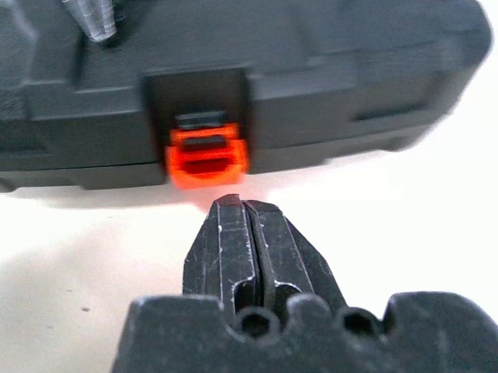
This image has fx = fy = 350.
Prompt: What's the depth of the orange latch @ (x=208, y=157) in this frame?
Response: ~12.3 cm

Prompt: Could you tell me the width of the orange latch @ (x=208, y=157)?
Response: ~2.1 cm

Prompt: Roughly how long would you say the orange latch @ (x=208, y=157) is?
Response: ~3.0 cm

